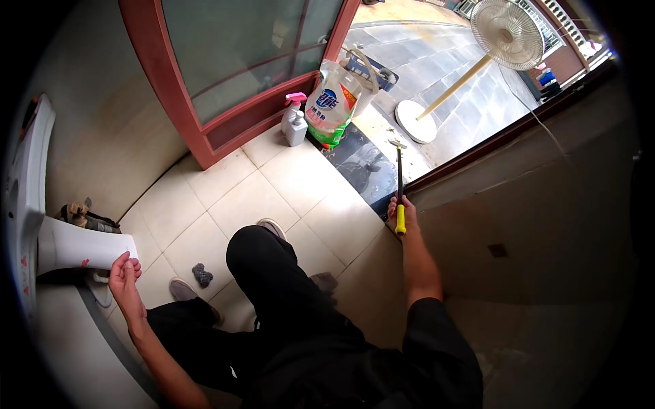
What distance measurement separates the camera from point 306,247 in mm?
877

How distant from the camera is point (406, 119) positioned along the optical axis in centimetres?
122.0

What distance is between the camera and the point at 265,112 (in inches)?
30.99

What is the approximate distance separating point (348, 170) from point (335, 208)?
0.682 feet

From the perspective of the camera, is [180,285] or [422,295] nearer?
[422,295]

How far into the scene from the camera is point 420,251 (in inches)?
20.05

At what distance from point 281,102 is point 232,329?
96.3 centimetres

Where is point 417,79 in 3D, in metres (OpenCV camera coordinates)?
(0.789, -1.087, 1.456)

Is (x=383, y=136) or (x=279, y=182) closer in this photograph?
(x=279, y=182)

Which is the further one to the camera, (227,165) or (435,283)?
(227,165)

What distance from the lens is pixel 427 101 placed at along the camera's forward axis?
1379mm

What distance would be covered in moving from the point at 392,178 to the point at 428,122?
2.067 feet

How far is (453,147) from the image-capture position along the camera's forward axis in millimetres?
1387

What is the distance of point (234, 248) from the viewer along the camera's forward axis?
37.6cm

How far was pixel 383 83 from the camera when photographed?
0.88 m

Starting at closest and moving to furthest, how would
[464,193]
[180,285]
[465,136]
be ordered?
[464,193]
[180,285]
[465,136]

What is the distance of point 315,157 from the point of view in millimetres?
1002

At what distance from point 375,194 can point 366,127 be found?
0.40 meters

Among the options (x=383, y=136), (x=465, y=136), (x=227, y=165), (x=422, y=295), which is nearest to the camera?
(x=422, y=295)

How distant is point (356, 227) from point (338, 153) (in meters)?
0.38

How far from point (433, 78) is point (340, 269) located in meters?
1.91

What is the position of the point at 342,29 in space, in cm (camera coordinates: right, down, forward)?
(6.0, -66.0, 58.5)

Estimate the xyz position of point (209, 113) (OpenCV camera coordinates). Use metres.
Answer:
(-0.391, -0.305, 0.572)
